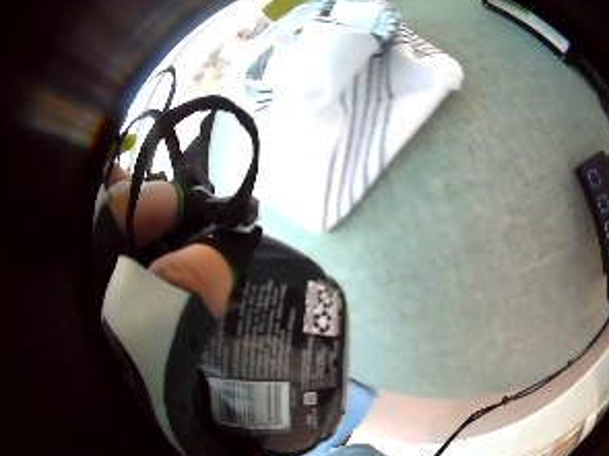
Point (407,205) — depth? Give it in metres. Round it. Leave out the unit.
0.10
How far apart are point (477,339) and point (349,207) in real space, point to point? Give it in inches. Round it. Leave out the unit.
7
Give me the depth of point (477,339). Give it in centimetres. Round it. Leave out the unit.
7
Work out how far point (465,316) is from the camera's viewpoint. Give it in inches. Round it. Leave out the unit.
3
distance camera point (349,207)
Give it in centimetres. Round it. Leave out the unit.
13
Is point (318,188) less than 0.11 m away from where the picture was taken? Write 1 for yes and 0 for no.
0
